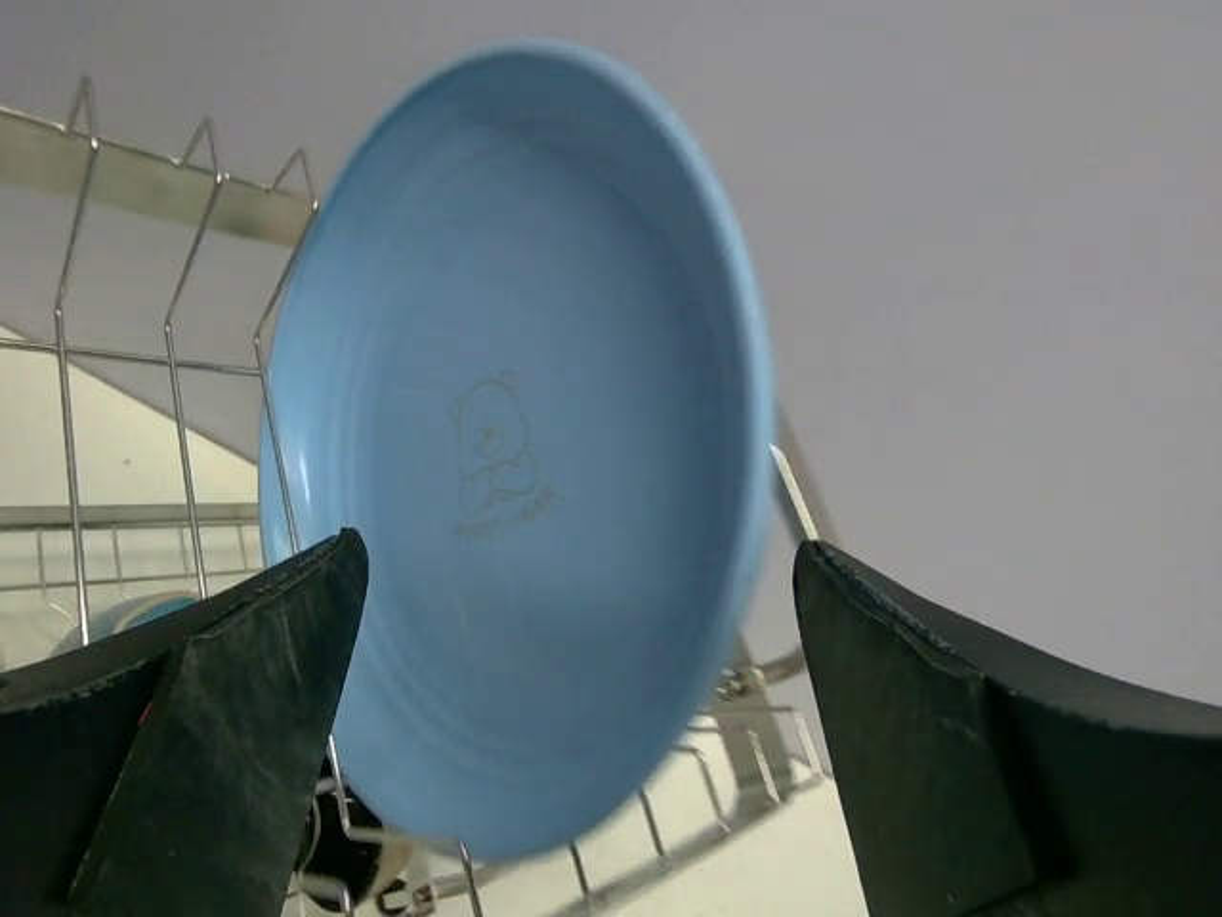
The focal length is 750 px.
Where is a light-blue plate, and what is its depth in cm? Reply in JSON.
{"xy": [520, 373], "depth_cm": 19.8}
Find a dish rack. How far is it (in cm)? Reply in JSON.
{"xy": [65, 161], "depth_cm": 21.4}
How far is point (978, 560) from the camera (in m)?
0.579
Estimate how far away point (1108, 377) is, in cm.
44.0
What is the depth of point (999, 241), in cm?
38.9
